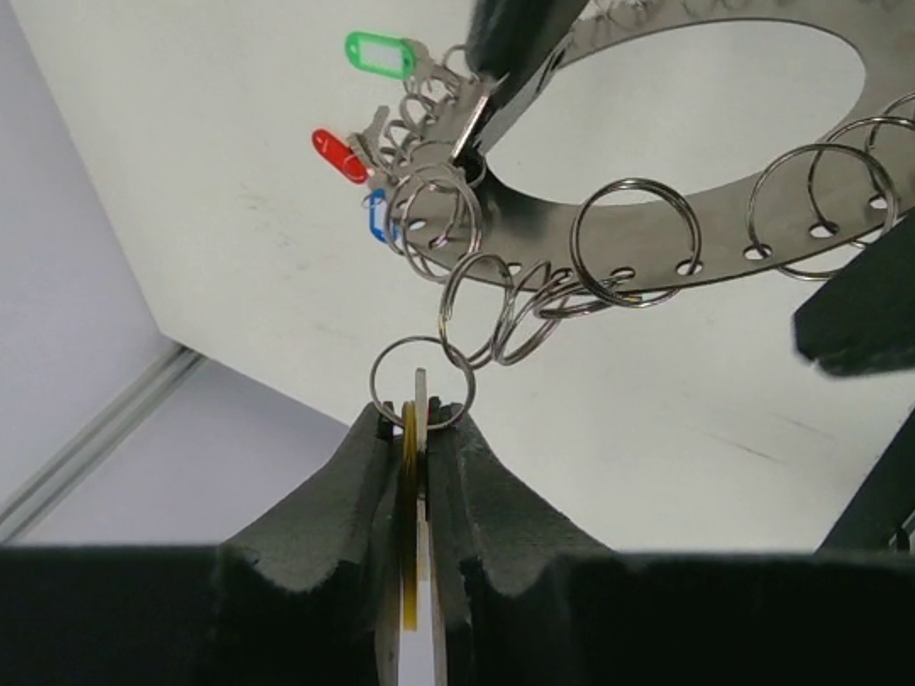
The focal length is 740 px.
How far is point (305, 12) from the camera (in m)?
0.43
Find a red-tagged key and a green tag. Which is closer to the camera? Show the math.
Red-tagged key: pixel (329, 146), depth ≈ 48.6 cm
Green tag: pixel (378, 56), depth ≈ 41.8 cm
Comparison: 41.8 < 48.6
Closer: green tag
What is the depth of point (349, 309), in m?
0.61
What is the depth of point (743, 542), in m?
0.54
